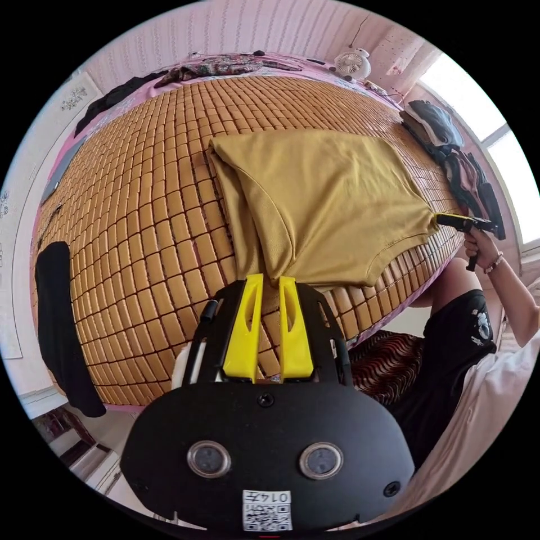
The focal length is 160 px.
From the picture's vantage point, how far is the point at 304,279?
7.76 inches

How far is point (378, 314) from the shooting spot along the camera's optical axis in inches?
8.41

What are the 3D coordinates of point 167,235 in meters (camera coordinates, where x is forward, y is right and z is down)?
(0.187, -0.144, -0.055)

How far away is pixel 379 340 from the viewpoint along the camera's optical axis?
38.4cm

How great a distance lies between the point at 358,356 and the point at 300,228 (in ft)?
1.310

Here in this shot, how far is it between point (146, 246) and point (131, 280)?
0.176ft

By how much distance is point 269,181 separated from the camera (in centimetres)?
21.0

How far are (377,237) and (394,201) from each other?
125mm

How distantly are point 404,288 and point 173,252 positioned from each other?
14.87 inches

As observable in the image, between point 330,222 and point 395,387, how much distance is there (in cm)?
35.6

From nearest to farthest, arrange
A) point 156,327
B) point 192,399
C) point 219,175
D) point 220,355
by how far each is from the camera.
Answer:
point 192,399
point 220,355
point 156,327
point 219,175

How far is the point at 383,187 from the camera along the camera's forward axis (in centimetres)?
25.6

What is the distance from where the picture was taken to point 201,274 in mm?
189

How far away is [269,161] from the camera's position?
0.218 metres

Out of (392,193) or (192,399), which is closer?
(192,399)

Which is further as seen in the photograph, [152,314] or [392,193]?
[392,193]

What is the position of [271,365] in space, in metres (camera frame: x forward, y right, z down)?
(0.182, 0.000, 0.114)

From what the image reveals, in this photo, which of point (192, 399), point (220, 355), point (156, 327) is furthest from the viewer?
point (156, 327)

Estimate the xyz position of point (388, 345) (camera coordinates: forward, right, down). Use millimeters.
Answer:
(341, 321, 194)

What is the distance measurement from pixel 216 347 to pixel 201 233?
0.556ft

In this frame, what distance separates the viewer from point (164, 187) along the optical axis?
193 mm

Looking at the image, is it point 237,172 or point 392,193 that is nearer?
point 237,172

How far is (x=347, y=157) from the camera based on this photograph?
9.91 inches
